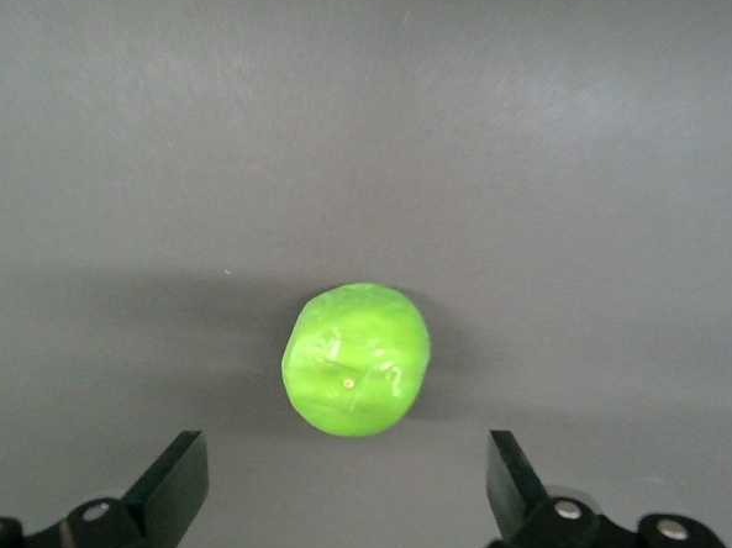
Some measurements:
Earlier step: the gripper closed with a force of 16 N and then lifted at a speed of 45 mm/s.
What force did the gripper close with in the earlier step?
The gripper closed with a force of 16 N.
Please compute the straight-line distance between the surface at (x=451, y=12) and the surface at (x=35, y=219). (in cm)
26.2 centimetres
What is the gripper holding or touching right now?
Nothing, its fingers are open.
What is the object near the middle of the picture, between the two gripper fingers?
It is a shiny, bright green, roundish object with a slightly lumpy surface.
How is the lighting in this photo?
Fairly dim, with soft shadows.
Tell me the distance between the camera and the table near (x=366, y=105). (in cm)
25.7 centimetres
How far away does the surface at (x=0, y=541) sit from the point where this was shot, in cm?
9.7 centimetres
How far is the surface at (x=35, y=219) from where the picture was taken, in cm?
27.9 centimetres
